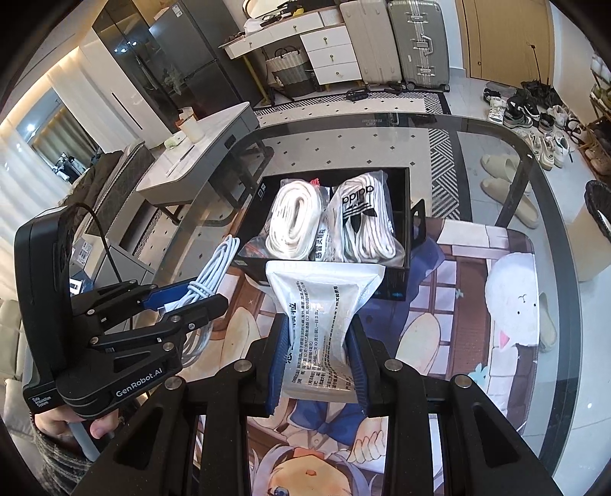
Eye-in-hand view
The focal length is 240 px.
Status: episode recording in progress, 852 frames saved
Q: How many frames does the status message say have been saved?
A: 852 frames
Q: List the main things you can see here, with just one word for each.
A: Gripper, packet, cables, box, table, suitcases, shoes, desk, drawers, curtains
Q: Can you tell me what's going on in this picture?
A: A gripper holds a white packet over a glass table with a black box of bagged white cables, while a second hand-held gripper on the left holds a bundle of pale cable.
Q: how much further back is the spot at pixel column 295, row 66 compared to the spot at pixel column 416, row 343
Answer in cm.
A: 114.0
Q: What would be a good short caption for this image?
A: Two grippers handling packets and cables
